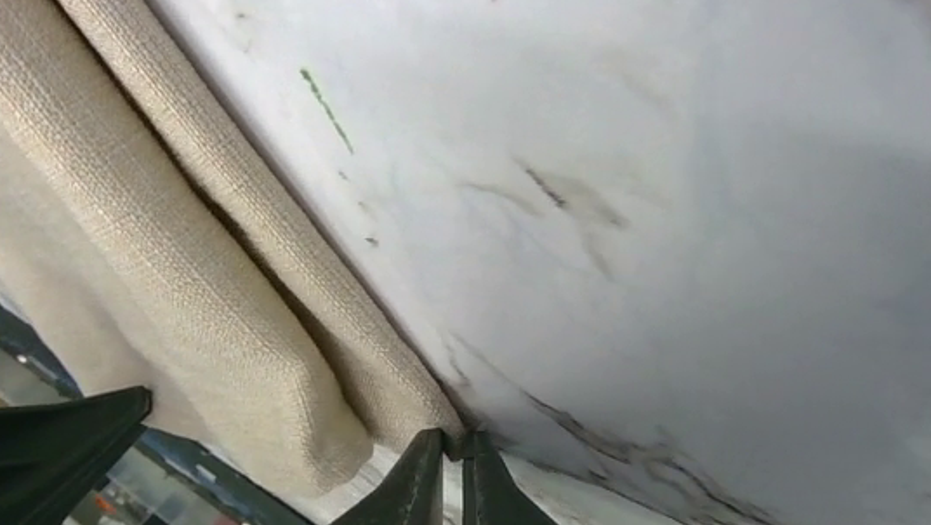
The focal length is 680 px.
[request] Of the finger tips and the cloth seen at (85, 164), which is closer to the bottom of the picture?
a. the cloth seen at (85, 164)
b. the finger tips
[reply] b. the finger tips
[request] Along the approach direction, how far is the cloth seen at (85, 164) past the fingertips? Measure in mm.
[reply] 17 mm
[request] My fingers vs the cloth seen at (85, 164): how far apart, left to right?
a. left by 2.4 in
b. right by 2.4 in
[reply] a. left by 2.4 in
